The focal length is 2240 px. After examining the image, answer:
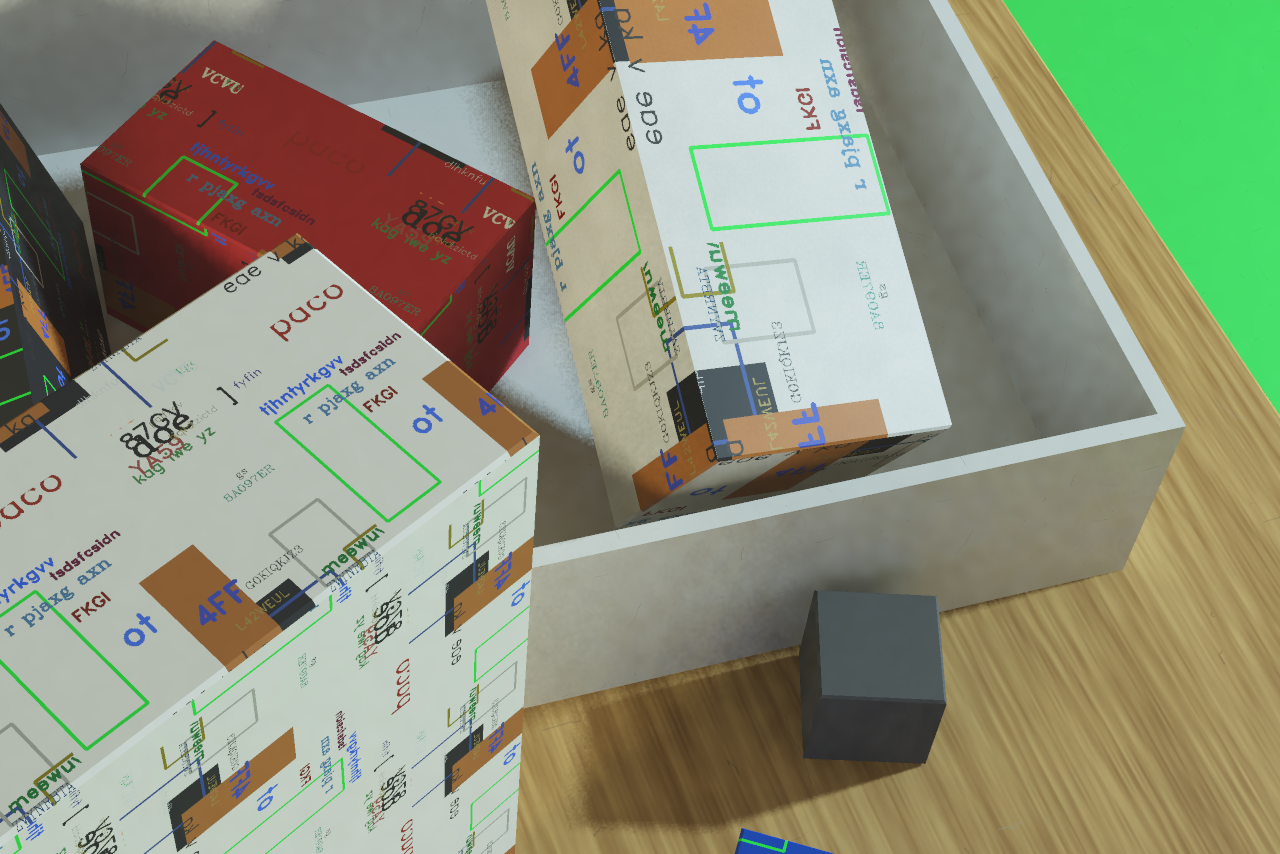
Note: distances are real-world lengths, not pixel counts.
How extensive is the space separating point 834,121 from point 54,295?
9.35 inches

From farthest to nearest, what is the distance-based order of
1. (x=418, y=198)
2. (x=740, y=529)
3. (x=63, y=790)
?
(x=418, y=198), (x=740, y=529), (x=63, y=790)

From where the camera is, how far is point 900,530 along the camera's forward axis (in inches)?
25.42

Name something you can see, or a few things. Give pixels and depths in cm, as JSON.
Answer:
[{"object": "cube", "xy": [871, 677], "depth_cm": 63.4}]

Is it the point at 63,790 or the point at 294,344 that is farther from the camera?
the point at 294,344

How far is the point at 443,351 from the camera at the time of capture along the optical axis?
2.212 ft

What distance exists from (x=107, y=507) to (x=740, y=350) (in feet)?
0.99

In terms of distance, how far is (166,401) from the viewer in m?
0.35

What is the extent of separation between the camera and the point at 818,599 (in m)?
0.65

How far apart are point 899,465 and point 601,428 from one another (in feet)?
0.37

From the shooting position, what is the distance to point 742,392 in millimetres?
611

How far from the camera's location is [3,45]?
28.92 inches

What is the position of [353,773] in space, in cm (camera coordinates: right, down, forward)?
(-4.8, 5.8, 37.5)

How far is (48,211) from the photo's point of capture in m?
0.70

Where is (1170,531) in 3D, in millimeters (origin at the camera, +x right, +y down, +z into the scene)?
(170, 34, 718)

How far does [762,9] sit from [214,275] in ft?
0.61

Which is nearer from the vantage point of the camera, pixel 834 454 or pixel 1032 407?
pixel 834 454

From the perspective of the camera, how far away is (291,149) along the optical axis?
2.260ft
